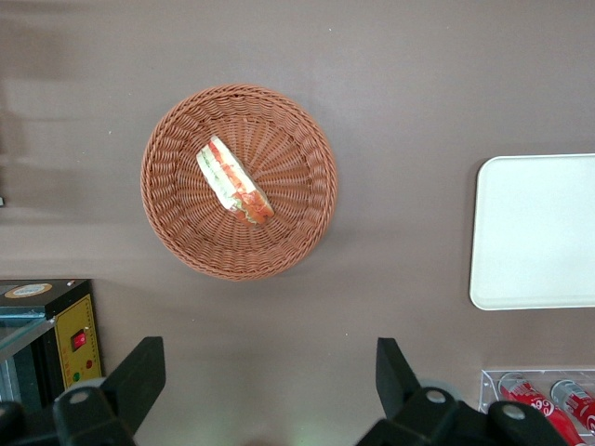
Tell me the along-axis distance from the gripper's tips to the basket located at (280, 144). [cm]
~43.1 cm

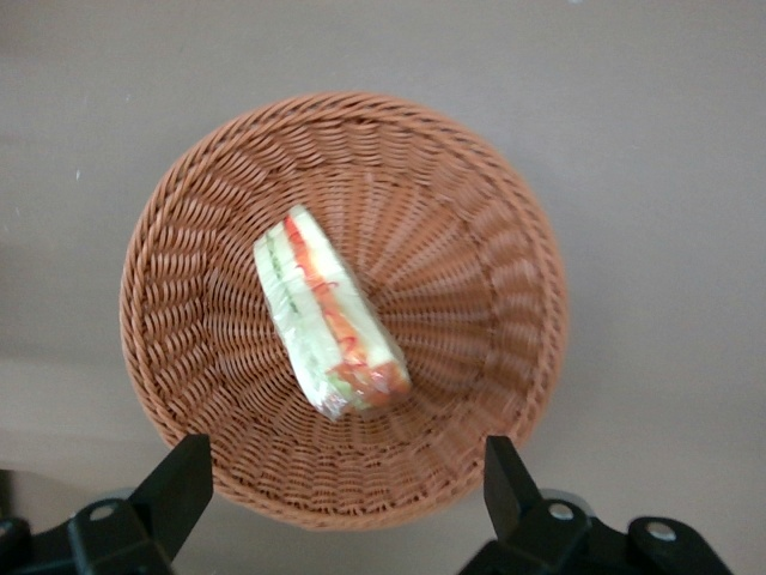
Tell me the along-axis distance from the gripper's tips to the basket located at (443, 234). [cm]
~18.5 cm

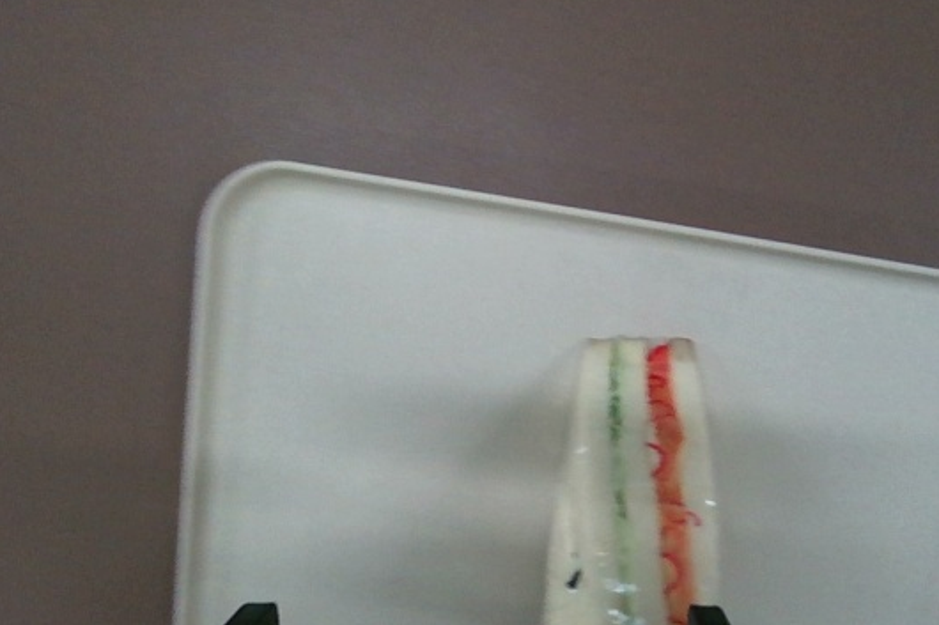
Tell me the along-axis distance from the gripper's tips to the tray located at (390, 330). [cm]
~14.8 cm

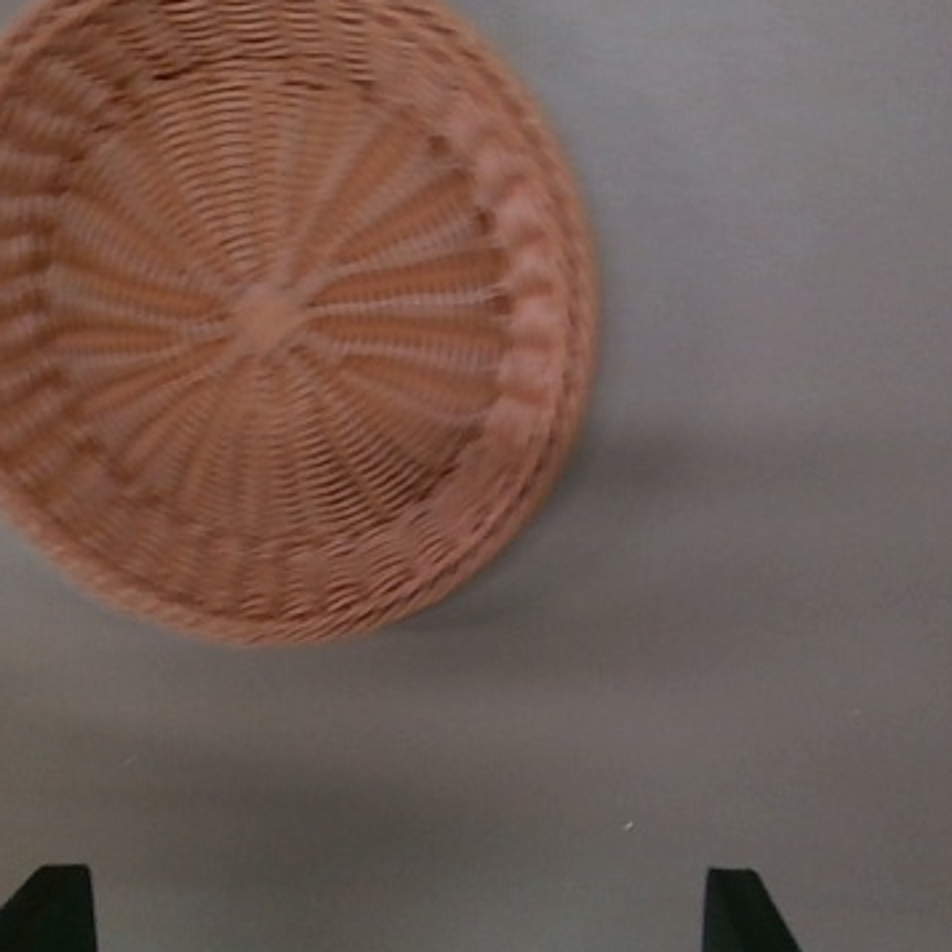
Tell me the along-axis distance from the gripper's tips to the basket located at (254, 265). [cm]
~33.8 cm

